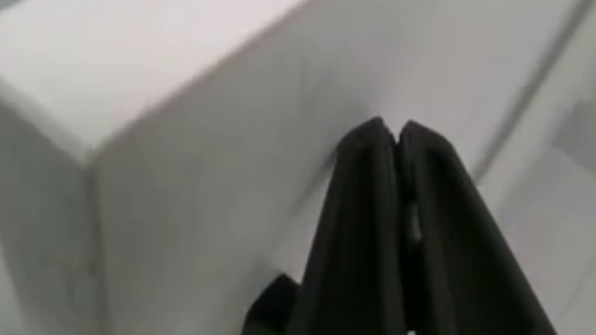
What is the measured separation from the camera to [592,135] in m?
1.119

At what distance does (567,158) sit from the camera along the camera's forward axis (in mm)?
1136

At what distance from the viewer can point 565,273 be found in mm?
997

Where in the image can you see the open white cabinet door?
(205,15)

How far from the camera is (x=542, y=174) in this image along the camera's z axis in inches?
43.35

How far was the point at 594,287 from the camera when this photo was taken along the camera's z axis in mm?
987

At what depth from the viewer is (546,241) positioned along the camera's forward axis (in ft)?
3.369

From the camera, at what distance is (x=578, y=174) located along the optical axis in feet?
3.656

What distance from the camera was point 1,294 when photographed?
0.831 m
